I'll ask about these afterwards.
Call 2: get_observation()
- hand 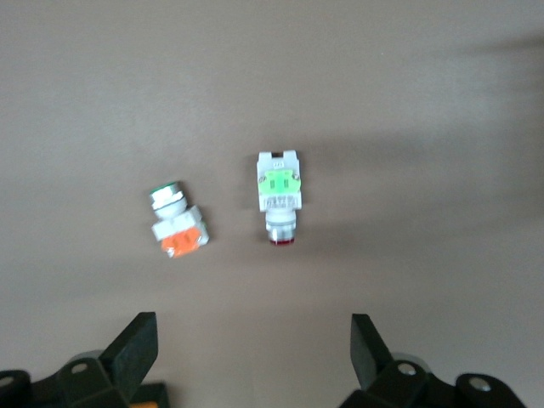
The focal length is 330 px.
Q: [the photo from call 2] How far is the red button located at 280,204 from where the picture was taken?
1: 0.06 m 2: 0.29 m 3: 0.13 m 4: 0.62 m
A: 2
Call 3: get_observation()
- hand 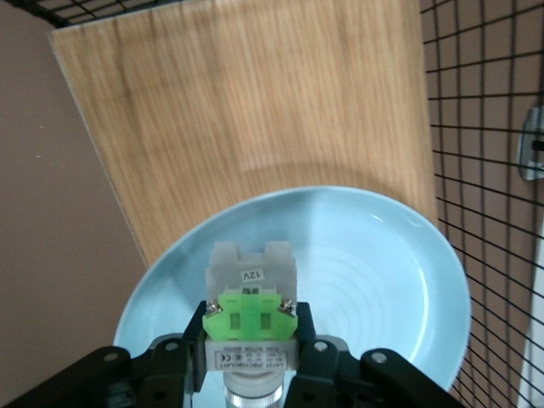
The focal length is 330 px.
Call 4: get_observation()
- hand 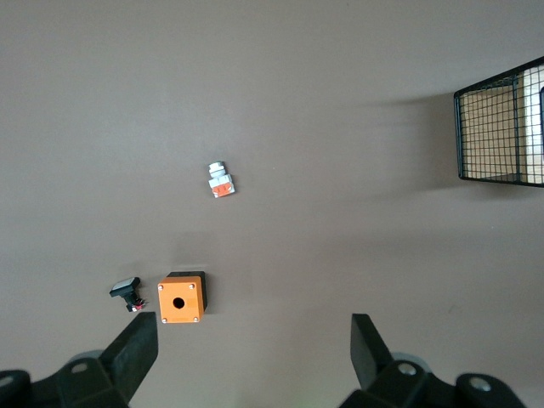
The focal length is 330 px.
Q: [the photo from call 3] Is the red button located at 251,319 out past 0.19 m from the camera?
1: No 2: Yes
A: 1
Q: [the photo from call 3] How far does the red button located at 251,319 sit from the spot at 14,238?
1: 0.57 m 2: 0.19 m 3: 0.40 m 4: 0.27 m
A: 4
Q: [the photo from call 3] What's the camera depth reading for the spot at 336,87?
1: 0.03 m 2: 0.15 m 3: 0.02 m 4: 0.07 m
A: 2
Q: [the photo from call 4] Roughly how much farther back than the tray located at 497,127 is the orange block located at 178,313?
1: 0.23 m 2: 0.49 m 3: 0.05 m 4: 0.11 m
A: 4
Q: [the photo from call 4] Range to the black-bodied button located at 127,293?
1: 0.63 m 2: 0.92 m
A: 1
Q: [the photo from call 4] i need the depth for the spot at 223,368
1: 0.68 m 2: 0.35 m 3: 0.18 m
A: 1
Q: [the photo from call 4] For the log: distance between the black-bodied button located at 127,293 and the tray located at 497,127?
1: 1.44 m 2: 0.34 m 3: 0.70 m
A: 3
